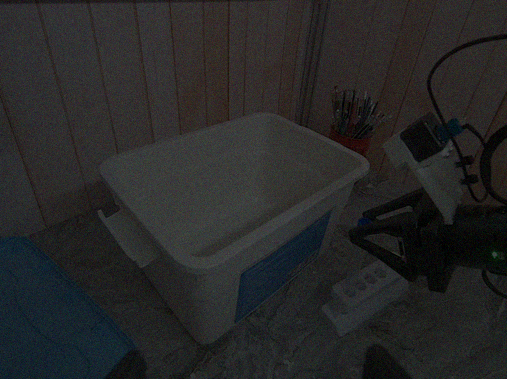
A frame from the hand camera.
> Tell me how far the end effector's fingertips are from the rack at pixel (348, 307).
0.365m.
